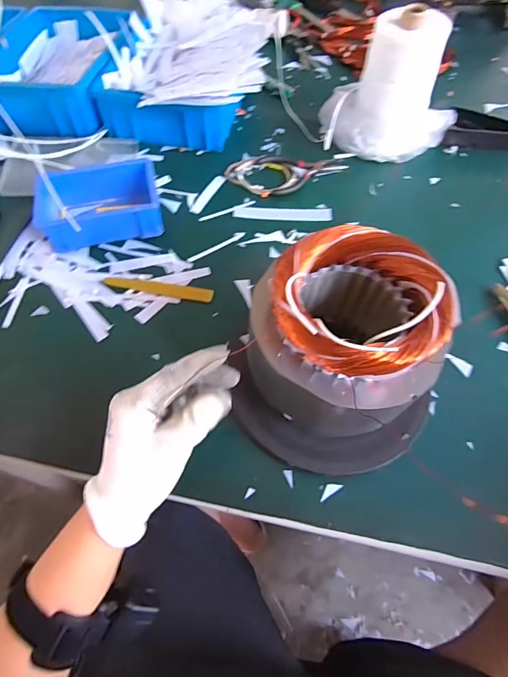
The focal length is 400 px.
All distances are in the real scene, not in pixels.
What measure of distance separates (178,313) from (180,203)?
17.9cm

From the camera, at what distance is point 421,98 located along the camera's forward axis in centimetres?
51.9

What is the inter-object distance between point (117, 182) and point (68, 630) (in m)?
0.477

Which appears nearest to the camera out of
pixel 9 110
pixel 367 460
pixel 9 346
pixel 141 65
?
pixel 367 460

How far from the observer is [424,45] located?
46.8 cm

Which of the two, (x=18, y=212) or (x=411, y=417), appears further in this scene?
(x=18, y=212)

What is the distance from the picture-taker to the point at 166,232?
49.8cm

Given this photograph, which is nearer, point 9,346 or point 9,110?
point 9,346

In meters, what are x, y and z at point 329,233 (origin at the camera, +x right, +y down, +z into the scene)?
(0.059, -0.086, 0.312)

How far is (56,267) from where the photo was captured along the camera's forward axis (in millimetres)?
468

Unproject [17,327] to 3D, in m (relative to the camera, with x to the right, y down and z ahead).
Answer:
(-0.267, -0.015, 0.428)

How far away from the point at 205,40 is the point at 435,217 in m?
0.447

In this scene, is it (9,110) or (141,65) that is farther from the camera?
(141,65)

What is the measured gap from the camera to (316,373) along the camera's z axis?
30.1 centimetres

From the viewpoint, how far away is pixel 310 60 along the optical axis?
72.0 centimetres

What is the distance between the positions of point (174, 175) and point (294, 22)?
1.797ft

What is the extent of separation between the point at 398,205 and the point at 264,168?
19.6cm

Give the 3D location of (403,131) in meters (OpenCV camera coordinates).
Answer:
(0.206, -0.291, 0.538)

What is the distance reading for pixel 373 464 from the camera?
0.366 meters

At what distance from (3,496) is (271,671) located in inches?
39.09

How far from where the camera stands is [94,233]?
479 mm

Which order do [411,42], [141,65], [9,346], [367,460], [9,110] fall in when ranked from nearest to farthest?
[367,460]
[9,346]
[411,42]
[9,110]
[141,65]

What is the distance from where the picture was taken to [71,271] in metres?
0.466
